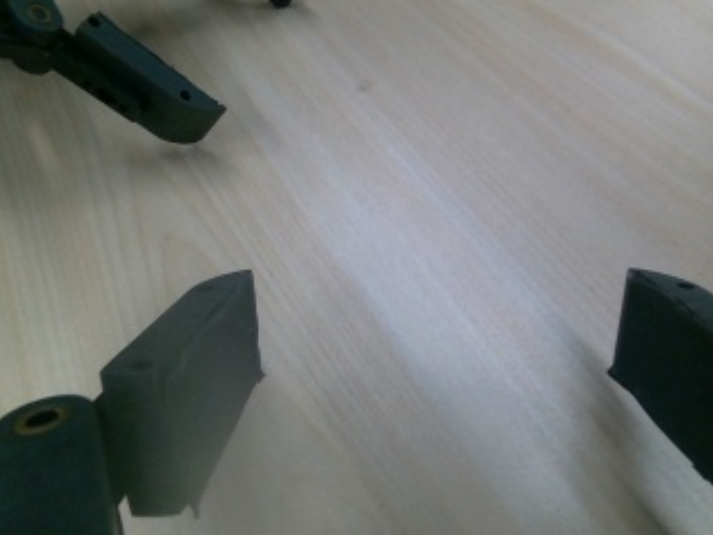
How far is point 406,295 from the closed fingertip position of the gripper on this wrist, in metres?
0.019

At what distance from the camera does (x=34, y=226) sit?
16.6 centimetres

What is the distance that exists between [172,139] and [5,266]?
0.067 meters

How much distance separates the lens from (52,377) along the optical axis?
0.138 meters

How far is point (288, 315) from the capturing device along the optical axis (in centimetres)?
13.3

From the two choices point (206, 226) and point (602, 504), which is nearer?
point (602, 504)

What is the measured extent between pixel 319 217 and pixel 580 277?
0.248 ft

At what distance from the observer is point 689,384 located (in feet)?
0.234

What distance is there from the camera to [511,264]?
12.8 centimetres

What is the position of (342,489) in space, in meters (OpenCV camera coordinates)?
(-0.003, 0.050, 0.110)

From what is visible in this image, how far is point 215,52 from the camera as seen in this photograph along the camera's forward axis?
0.637 feet

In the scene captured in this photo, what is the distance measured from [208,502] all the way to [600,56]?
177 millimetres

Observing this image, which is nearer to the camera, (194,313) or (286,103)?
(194,313)

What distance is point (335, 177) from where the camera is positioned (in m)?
0.153

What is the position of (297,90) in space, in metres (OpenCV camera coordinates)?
(-0.021, -0.063, 0.175)

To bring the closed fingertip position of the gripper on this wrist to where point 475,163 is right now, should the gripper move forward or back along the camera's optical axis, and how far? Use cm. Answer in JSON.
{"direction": "forward", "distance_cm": 3.4}

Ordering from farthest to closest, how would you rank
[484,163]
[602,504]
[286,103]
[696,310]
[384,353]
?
[286,103]
[484,163]
[384,353]
[602,504]
[696,310]

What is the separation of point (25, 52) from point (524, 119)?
0.139 m

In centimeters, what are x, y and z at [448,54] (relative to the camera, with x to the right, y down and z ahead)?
(3.3, -7.6, 17.0)

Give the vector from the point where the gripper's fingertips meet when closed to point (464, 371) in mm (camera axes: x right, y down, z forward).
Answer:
(8, 19, 6)

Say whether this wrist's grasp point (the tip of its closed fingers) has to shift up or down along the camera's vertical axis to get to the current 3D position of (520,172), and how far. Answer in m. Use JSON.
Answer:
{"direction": "up", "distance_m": 0.035}

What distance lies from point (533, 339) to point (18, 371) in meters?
0.139

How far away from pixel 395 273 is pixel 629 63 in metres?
0.108

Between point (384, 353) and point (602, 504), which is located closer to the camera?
point (602, 504)

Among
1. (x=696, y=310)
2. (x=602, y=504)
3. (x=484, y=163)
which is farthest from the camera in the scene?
(x=484, y=163)

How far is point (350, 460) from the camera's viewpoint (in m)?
0.112

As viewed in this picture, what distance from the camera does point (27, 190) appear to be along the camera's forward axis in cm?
17.5
